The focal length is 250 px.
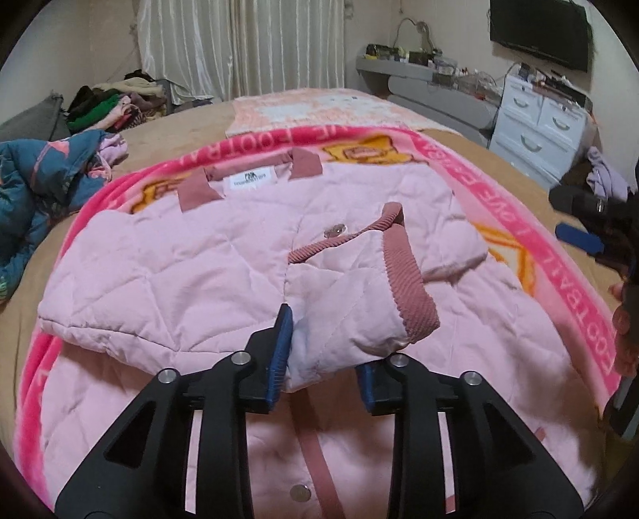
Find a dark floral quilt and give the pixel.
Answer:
(40, 180)

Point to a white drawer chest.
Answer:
(535, 124)

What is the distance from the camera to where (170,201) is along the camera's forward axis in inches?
13.13

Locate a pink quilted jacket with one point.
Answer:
(192, 256)

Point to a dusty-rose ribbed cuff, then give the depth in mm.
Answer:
[407, 280], 89 mm

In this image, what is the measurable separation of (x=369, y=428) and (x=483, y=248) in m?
0.22

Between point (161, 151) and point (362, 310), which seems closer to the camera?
point (362, 310)

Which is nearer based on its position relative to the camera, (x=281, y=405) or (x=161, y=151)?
(x=281, y=405)

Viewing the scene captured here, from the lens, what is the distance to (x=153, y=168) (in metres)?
0.46

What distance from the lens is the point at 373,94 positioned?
2.36 meters

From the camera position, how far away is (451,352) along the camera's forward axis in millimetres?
168

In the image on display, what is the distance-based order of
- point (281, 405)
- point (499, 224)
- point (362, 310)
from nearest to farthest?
point (362, 310) < point (281, 405) < point (499, 224)

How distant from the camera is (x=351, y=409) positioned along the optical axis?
0.473 feet

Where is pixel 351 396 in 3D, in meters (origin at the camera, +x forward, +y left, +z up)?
(0.151, -0.023, -0.099)

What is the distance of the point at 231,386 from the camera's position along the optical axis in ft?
0.21

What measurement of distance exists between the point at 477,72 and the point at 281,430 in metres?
2.21

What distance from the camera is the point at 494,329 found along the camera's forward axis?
0.18m

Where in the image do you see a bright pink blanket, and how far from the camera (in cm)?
[471,176], 43.0 cm

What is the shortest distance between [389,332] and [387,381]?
0.057ft

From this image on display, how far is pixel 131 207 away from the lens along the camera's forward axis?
14.80 inches

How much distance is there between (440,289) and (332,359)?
16.9 cm

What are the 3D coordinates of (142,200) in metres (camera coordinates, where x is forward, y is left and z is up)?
(0.391, 0.353, 0.109)
